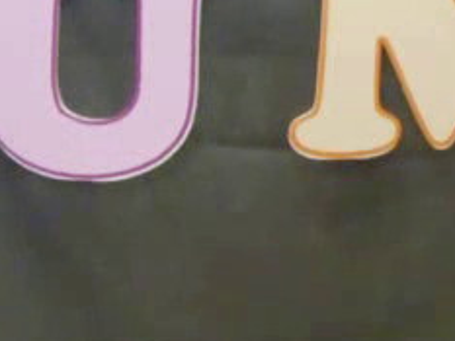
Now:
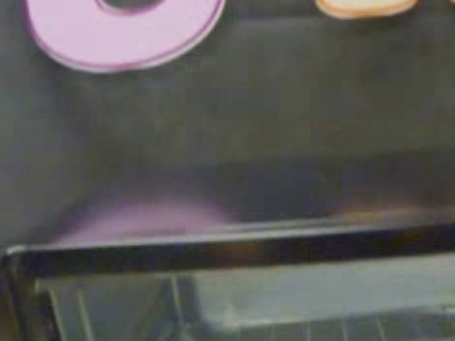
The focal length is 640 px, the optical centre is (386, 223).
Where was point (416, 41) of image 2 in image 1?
[390, 184]
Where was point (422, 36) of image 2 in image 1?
[396, 178]
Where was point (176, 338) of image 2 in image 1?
out of view
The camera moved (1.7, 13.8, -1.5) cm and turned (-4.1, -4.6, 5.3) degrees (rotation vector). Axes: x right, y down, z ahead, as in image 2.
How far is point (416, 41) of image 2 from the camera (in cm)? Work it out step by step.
Same point in image 1: (390, 184)
Lens distortion: too large to triangulate
Depth by eye ≈ 71.1 cm
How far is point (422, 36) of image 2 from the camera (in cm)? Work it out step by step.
Same point in image 1: (396, 178)
Lens distortion: too large to triangulate
Depth by eye ≈ 70.9 cm
